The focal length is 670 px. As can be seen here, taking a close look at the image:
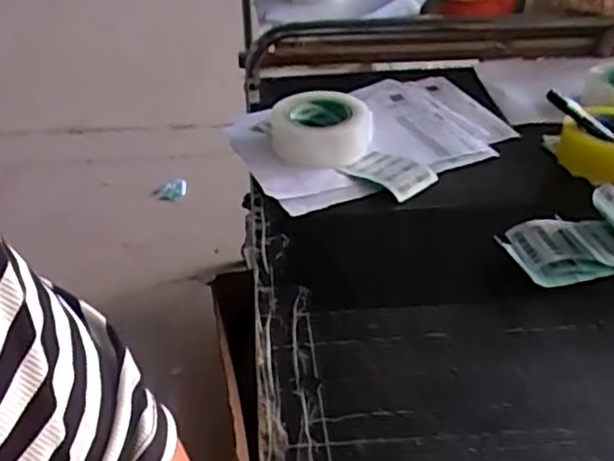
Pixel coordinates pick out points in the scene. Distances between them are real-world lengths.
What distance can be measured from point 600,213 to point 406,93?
0.335m

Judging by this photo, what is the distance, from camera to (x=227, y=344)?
1.168m

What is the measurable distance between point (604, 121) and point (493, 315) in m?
0.362

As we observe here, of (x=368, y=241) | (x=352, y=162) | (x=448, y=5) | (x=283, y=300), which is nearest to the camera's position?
(x=283, y=300)

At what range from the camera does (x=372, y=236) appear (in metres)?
0.724

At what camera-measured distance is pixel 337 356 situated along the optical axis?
0.582 metres

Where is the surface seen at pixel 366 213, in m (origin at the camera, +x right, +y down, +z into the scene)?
(0.065, -0.018, 0.738)

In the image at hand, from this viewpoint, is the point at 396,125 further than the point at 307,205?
Yes

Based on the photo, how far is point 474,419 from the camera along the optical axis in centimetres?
52.1

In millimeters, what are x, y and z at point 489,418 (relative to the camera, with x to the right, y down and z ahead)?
(143, 147, 522)

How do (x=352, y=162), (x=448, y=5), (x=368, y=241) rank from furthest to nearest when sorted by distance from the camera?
(x=448, y=5) → (x=352, y=162) → (x=368, y=241)

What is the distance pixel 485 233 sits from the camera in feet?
2.307

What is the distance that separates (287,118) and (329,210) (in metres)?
0.157

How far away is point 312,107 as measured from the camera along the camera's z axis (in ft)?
2.782

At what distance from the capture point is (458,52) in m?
1.022

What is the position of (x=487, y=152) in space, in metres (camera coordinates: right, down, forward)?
(0.223, -0.097, 0.828)

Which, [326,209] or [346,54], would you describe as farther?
[346,54]

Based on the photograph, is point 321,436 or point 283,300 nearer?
point 321,436

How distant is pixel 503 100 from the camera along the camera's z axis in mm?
945

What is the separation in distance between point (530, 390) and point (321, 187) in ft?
1.096

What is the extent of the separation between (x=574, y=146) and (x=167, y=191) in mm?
1636

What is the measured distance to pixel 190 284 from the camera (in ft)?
6.478

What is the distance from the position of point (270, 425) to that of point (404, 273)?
0.831ft
